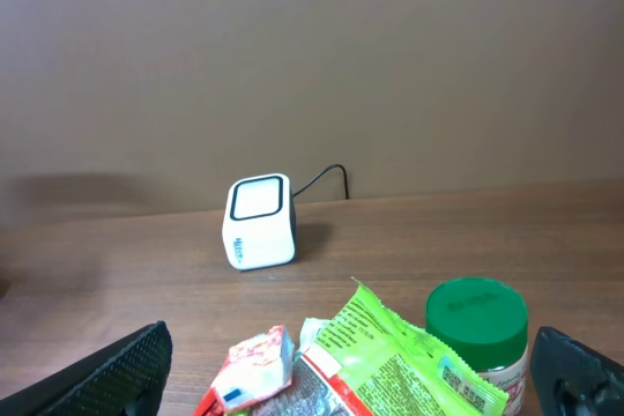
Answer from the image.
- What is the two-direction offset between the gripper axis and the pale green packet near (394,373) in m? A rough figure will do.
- The offset is 0.03m right and 0.12m down.
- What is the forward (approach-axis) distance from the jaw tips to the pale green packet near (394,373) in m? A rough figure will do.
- That'd be 0.09m.
